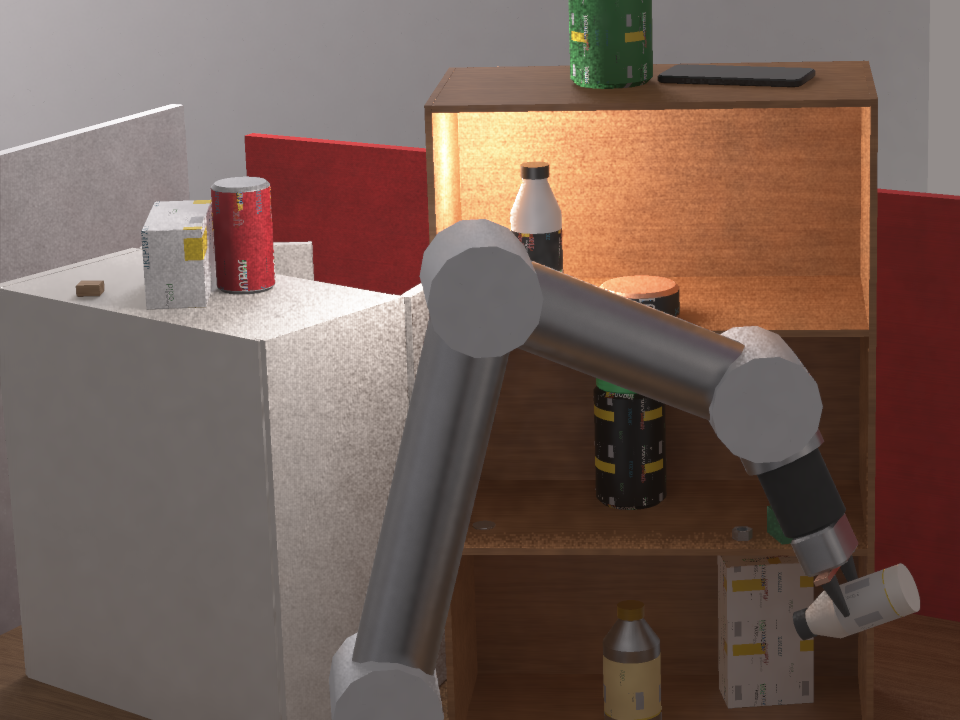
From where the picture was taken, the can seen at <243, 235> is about 10 feet away.
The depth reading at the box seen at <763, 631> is 10 feet.
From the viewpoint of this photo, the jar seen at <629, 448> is 10 feet away.
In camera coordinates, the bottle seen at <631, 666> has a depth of 10 feet.
